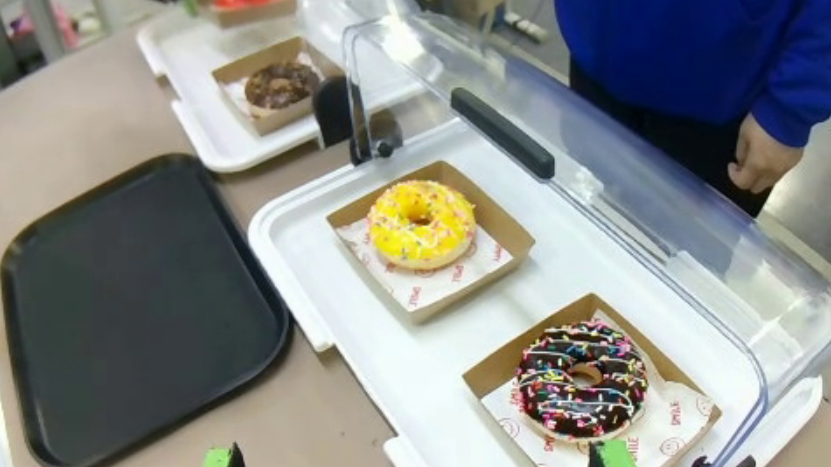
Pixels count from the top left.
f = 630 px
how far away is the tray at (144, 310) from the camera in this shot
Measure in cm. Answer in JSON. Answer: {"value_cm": 54.1}
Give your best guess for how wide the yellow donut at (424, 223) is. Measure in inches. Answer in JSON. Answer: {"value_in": 3.6}
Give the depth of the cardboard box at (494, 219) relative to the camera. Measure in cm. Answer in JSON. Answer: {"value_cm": 56.4}
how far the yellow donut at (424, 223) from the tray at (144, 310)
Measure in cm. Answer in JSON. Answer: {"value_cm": 27.5}
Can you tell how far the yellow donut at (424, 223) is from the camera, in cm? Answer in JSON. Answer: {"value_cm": 55.9}
